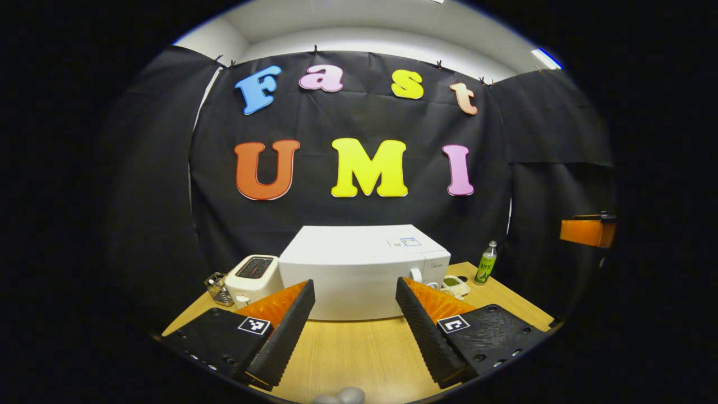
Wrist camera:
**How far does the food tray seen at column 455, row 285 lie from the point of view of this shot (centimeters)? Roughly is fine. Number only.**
55

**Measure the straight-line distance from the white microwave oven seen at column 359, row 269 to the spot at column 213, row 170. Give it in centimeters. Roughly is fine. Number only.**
81

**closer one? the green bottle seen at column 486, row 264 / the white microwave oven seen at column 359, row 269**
white microwave oven

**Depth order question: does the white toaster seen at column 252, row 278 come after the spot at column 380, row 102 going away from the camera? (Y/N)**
N

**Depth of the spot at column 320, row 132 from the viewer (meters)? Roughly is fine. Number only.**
0.75

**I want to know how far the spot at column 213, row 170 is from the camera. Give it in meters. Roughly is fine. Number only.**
0.64

